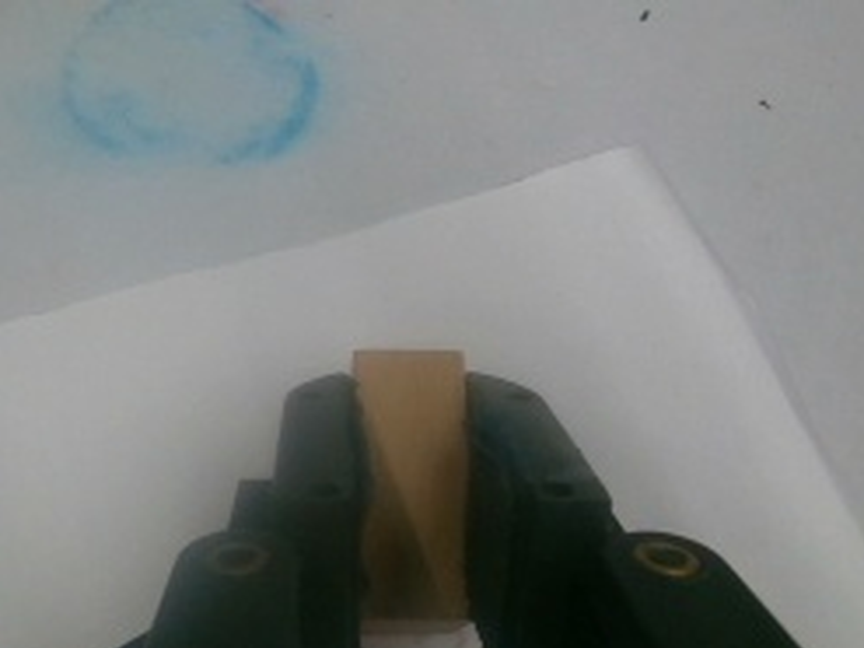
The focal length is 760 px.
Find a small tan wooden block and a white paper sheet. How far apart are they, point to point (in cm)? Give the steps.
Small tan wooden block: at (411, 380), depth ≈ 10.0 cm
White paper sheet: at (43, 446), depth ≈ 11.7 cm
Offset in the image plane ≈ 5.6 cm
Depth offset = 11.7 − 10.0 = 1.7 cm
Distance = √(offset in the image plane² + depth offset²) = √(5.6² + 1.7²) = 5.9 cm
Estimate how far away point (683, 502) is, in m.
0.120
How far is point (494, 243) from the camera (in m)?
0.136
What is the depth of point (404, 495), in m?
0.095
